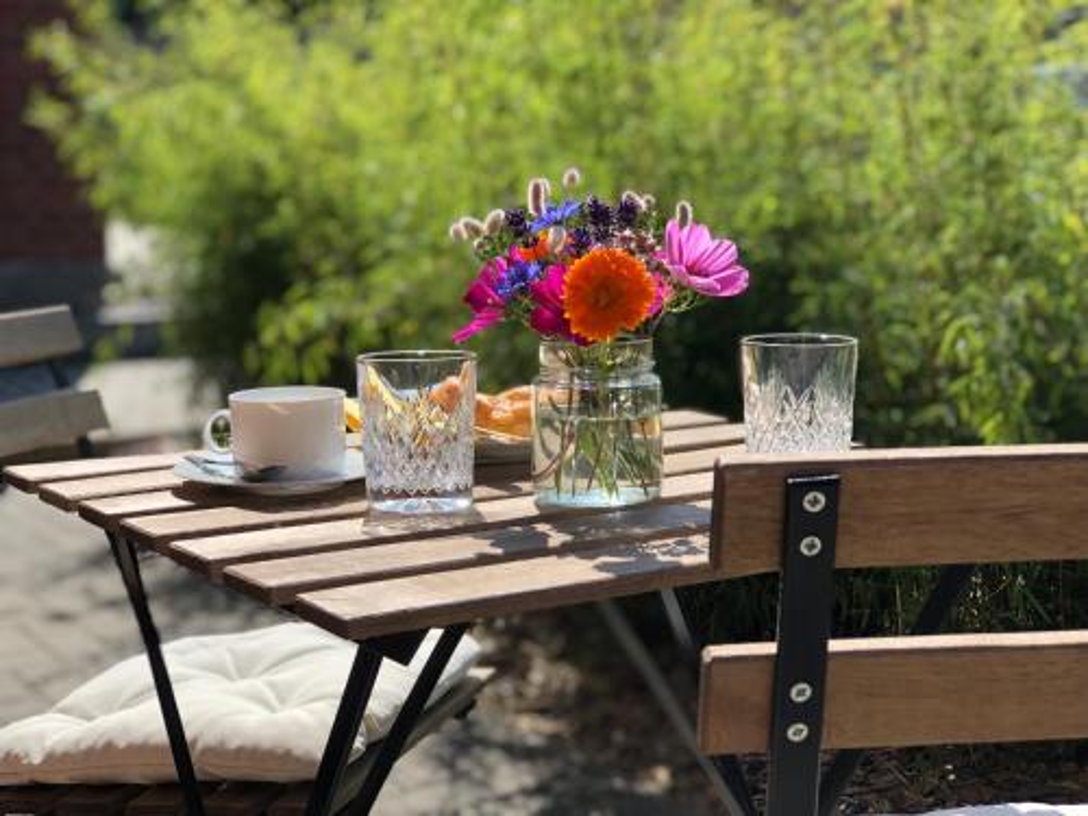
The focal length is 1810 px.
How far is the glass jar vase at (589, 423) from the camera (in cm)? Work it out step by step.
Opposite edges: (599, 344), (599, 507)
True span ≈ 18.7 cm
Span in pixels = 507 - 344 = 163 px
Distance = focal length * true span / span in pixels = 1810 * 18.7 / 163 = 207.7 cm
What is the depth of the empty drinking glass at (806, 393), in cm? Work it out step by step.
Opposite edges: (798, 332), (798, 453)
True span ≈ 14.7 cm
Span in pixels = 453 - 332 = 121 px
Distance = focal length * true span / span in pixels = 1810 * 14.7 / 121 = 219.9 cm
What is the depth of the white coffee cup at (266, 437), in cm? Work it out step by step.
Opposite edges: (204, 431), (345, 431)
True span ≈ 16.9 cm
Span in pixels = 345 - 204 = 141 px
Distance = focal length * true span / span in pixels = 1810 * 16.9 / 141 = 216.9 cm
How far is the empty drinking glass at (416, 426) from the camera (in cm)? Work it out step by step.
Opposite edges: (416, 350), (416, 519)
True span ≈ 19.2 cm
Span in pixels = 519 - 350 = 169 px
Distance = focal length * true span / span in pixels = 1810 * 19.2 / 169 = 205.6 cm
